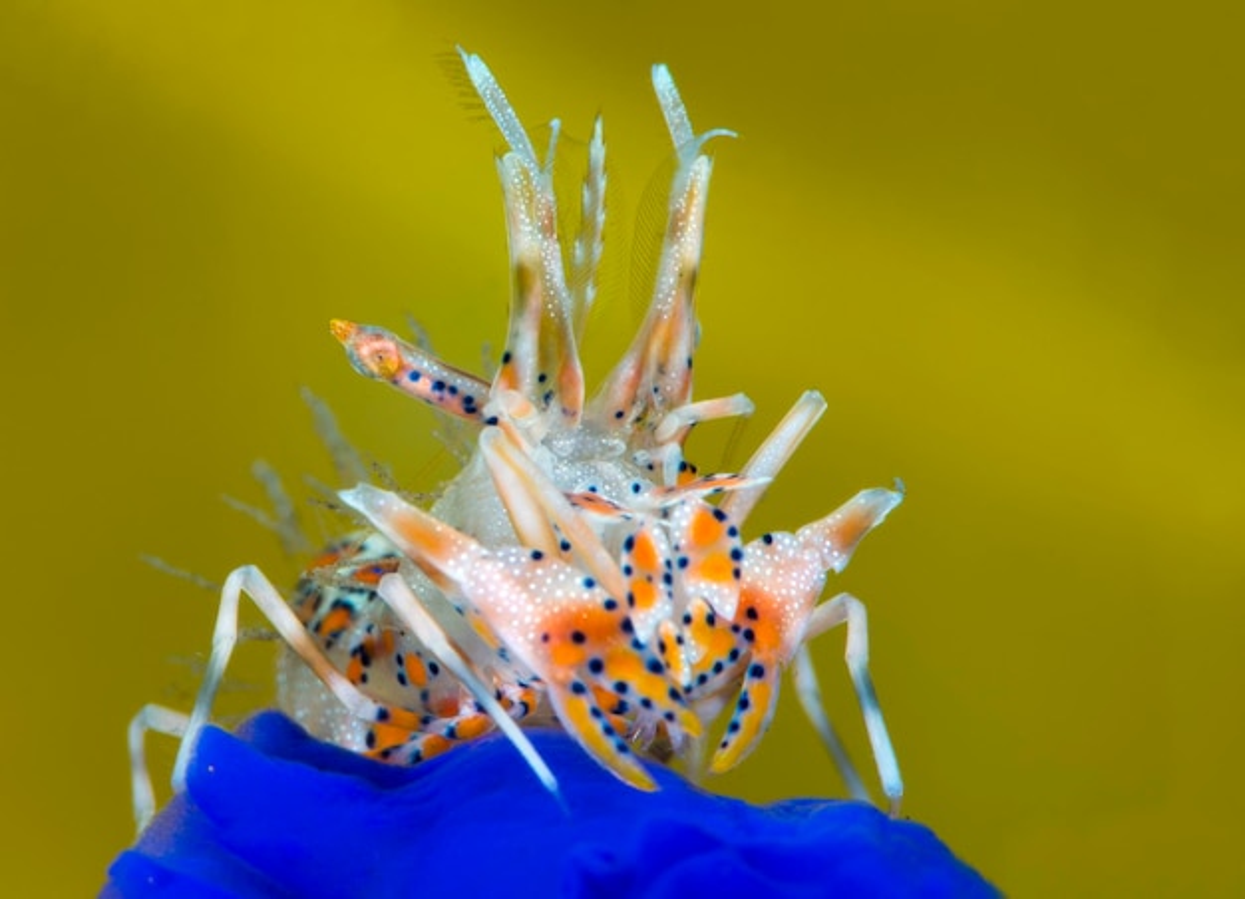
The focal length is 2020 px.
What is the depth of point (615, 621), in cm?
3.4
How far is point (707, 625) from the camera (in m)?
0.03
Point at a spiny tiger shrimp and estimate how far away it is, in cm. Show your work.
Location: (561, 536)
Opposite edges: (144, 822), (722, 136)
Size in pixels = √((722 − 144)² + (822 − 136)²) = 897 px
True size ≈ 1.6 cm
Distance from the camera = focal length × true size / size in pixels = 2020 × 1.6 / 897 = 3.6 cm
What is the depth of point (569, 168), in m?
0.04
